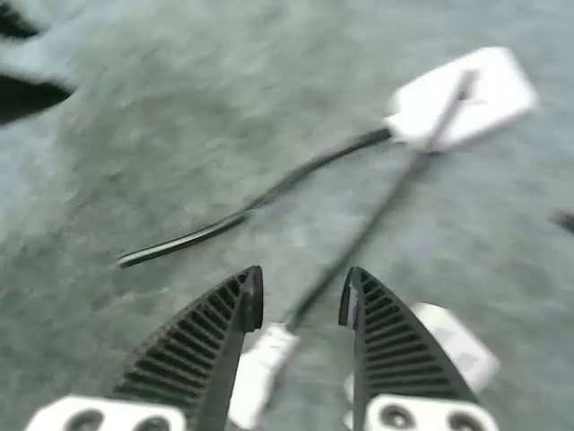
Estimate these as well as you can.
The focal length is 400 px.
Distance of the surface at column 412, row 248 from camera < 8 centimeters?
No
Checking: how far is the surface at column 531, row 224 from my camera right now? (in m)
0.178 meters
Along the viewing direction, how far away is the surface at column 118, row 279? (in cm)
17.4 centimeters
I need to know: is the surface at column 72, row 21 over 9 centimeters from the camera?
Yes
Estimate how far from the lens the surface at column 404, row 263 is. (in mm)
175 millimeters
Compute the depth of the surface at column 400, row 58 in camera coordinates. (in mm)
193 millimeters
